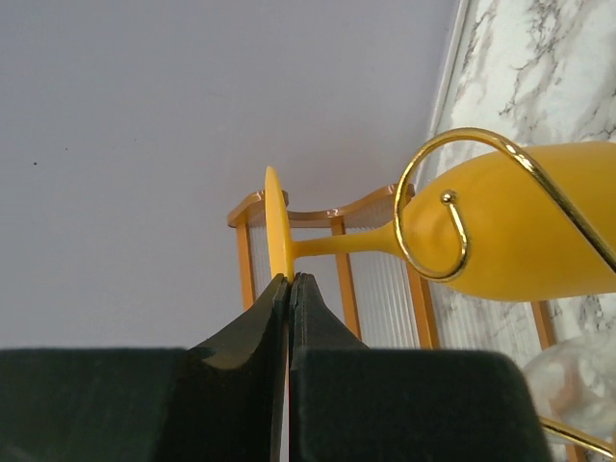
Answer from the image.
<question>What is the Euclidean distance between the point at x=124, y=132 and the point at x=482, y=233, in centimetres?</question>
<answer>~36.9 centimetres</answer>
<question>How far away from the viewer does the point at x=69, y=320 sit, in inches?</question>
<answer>~16.6 inches</answer>
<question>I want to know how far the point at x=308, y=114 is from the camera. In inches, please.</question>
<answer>~19.0 inches</answer>
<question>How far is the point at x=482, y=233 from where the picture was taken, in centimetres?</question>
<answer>~16.0 centimetres</answer>
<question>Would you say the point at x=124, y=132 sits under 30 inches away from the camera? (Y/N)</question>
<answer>Y</answer>
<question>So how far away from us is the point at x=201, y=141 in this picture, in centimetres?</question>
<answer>~43.1 centimetres</answer>
